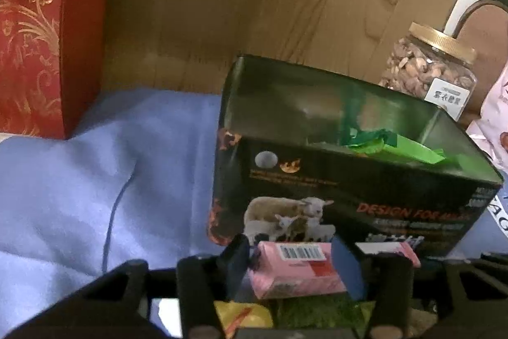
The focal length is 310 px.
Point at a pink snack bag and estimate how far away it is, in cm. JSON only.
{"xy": [290, 269], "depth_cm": 14.4}
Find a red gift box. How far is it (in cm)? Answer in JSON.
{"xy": [47, 43], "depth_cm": 15.8}
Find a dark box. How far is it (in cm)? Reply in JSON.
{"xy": [357, 206], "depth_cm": 17.7}
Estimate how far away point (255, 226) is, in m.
0.178
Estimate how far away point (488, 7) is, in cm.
33.2
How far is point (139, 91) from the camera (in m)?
0.284
